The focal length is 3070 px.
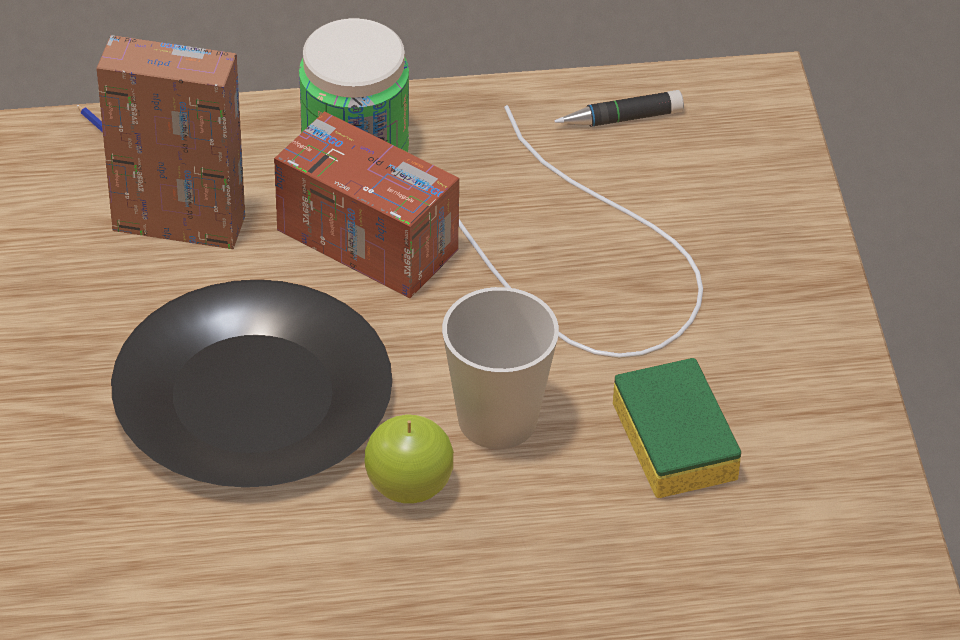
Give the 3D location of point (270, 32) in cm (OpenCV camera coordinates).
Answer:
(-25.5, -35.0, 374.4)

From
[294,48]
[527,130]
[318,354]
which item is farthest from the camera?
[294,48]

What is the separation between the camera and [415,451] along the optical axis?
206.5 cm

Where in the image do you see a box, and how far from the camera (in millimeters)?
(172, 141), 2198 millimeters

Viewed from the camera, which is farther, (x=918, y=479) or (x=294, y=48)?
(x=294, y=48)

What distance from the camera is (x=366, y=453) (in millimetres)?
2084

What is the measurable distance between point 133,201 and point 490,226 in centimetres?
26.5

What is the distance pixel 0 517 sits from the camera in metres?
2.088

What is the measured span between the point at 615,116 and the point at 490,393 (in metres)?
0.356

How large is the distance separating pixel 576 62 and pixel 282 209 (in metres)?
1.497

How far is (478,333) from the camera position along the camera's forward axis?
2135mm

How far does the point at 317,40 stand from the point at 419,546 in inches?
16.46

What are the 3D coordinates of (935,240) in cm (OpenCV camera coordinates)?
(52.1, -9.1, 351.8)

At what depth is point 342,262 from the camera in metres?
2.257

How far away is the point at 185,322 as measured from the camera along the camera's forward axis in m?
2.199

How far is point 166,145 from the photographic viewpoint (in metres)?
2.202

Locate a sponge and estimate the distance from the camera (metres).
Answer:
(676,427), 2.115 metres

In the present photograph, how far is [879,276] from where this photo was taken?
3476mm

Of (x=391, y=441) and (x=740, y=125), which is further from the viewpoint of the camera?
(x=740, y=125)
